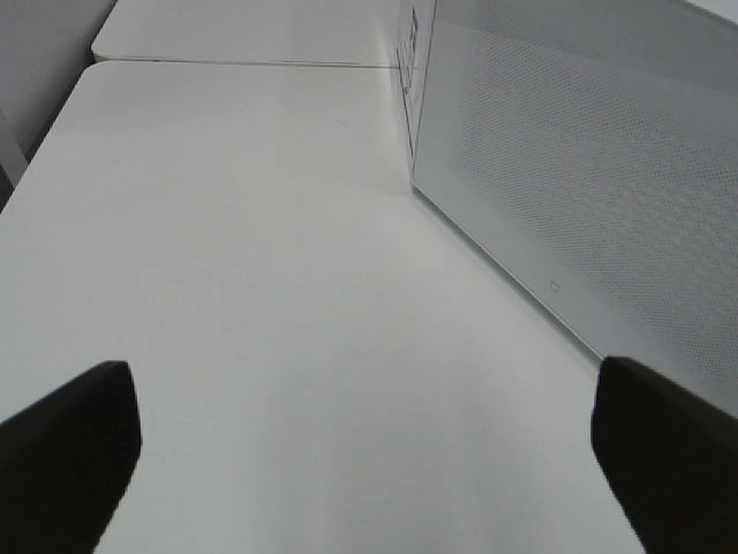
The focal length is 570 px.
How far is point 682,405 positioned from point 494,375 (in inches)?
12.28

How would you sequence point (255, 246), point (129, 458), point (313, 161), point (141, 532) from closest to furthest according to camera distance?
point (129, 458) → point (141, 532) → point (255, 246) → point (313, 161)

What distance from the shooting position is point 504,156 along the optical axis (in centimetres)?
41.3

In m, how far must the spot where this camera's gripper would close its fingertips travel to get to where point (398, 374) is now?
0.283

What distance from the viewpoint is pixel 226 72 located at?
66.2cm

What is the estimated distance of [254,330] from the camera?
0.420 meters

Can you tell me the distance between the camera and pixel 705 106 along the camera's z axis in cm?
27.5

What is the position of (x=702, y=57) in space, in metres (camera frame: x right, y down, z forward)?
(0.156, -0.091, 0.267)

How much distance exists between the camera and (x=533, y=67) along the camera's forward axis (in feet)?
1.180

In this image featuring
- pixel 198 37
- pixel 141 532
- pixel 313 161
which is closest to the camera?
pixel 141 532

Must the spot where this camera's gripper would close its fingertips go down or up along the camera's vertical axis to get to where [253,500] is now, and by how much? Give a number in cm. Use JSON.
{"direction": "down", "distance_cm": 11.4}

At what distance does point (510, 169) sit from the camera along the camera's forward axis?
16.13 inches

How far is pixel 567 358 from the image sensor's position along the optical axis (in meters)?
0.410

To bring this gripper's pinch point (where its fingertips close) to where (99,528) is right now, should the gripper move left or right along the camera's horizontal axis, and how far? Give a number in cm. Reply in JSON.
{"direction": "left", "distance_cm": 4.9}

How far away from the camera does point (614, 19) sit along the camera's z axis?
299 millimetres

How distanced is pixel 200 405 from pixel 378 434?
12.0cm

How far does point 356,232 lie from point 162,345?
18.1 centimetres

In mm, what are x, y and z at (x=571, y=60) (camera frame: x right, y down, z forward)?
(118, -111, 332)

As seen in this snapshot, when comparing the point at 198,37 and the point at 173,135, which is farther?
the point at 198,37

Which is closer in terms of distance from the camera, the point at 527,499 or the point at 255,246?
the point at 527,499

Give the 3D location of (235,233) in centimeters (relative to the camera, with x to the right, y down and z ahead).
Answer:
(-11.2, -1.6, 48.8)

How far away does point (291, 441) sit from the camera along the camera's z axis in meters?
0.362

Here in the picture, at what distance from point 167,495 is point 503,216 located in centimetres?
29.8

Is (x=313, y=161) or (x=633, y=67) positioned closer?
(x=633, y=67)

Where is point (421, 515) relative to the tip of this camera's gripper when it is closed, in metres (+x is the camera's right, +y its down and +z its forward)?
(0.032, 0.122, 0.213)

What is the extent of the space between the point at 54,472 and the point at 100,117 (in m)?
0.583

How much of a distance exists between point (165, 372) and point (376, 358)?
146mm
